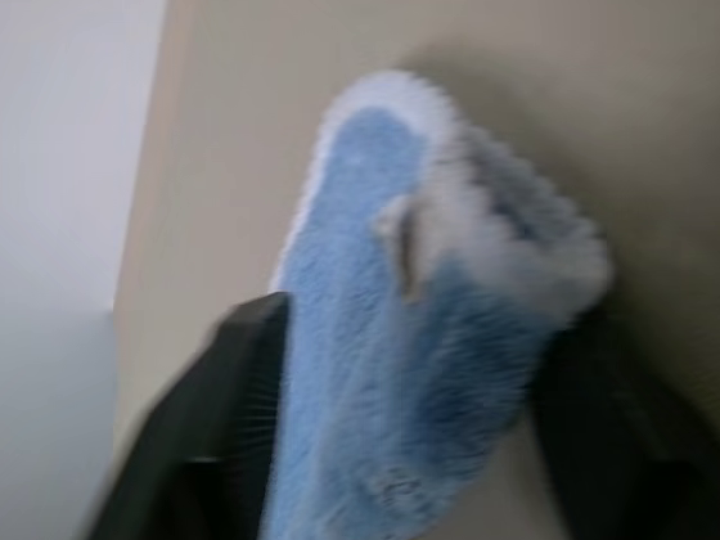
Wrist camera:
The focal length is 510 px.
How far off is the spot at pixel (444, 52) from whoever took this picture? 103 mm
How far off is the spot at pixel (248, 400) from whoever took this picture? 71 mm
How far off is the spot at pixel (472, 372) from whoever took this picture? 75 mm
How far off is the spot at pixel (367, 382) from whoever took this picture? 96 mm
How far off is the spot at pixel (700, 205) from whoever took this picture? 68 mm
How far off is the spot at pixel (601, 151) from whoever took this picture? 76 mm
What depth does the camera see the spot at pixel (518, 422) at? 78 mm
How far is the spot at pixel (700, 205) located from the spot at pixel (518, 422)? 40 mm
